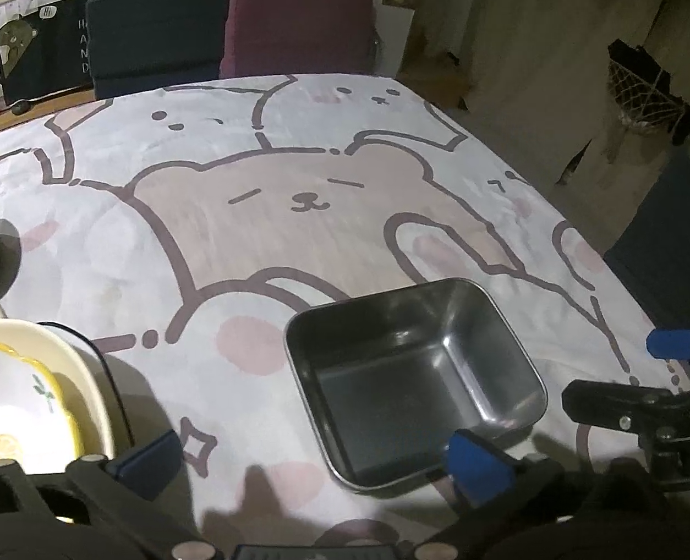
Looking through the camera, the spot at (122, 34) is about 85.6 centimeters away.
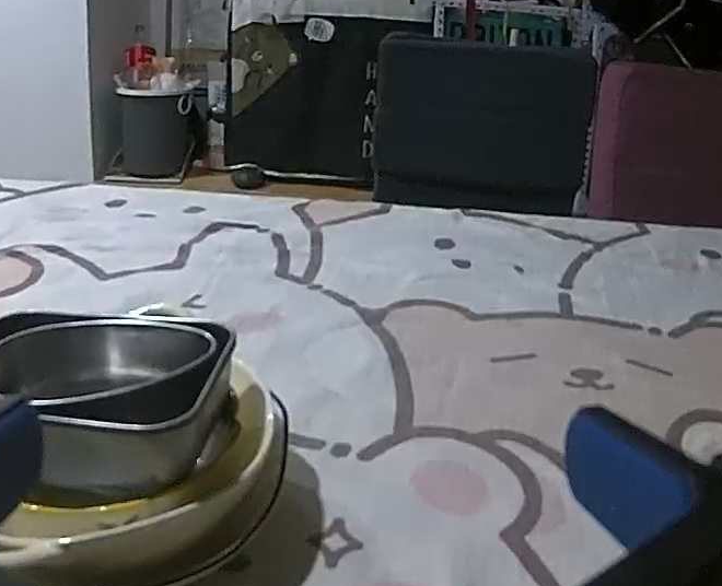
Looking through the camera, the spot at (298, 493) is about 44.4 centimeters away.
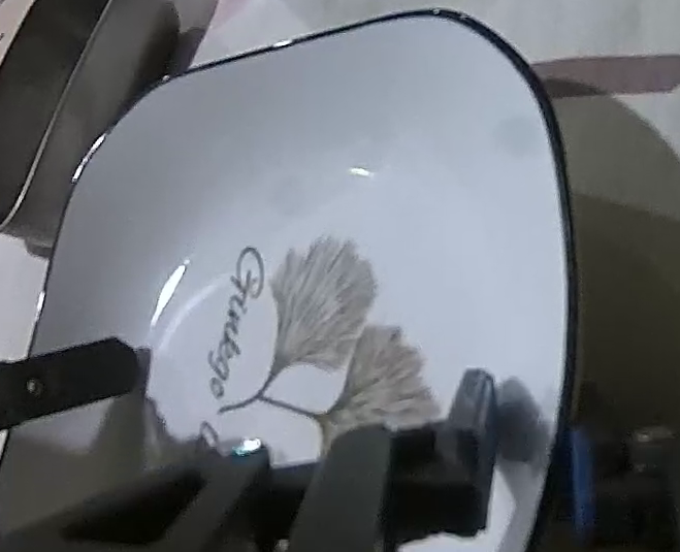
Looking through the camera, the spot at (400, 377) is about 18.3 centimeters away.
